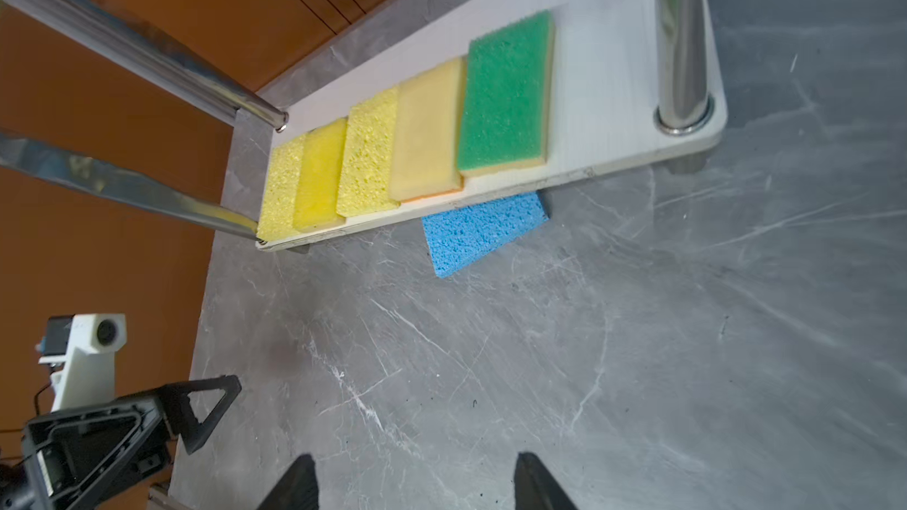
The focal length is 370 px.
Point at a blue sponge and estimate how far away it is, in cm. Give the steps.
Position in the image: (469, 231)
Opposite edges: (428, 248), (547, 217)
Apparent size = √((547 - 428)² + (248 - 217)²) = 123 px
True size ≈ 12.2 cm
Distance from the camera = focal length × true size / apparent size = 370 × 12.2 / 123 = 36.7 cm
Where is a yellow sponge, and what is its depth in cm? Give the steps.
Position in the image: (373, 116)
Opposite edges: (366, 100), (367, 213)
Apparent size = √((367 - 366)² + (213 - 100)²) = 113 px
True size ≈ 12.3 cm
Distance from the camera = focal length × true size / apparent size = 370 × 12.3 / 113 = 40.3 cm
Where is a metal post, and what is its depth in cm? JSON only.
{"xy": [687, 105], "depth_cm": 21.0}
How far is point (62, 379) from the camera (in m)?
0.30
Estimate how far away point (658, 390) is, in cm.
26.2
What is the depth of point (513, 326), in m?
0.33
